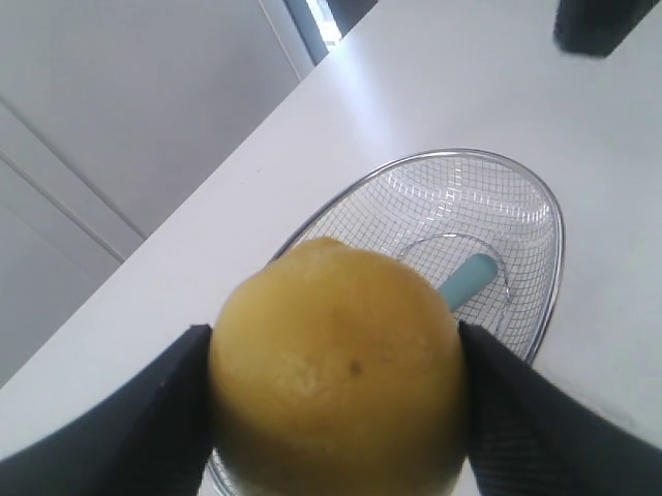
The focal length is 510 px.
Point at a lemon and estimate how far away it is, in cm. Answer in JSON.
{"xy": [338, 376], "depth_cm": 8.9}
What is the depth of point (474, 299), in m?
0.38
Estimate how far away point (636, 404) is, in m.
0.30
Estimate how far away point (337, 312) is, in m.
0.10
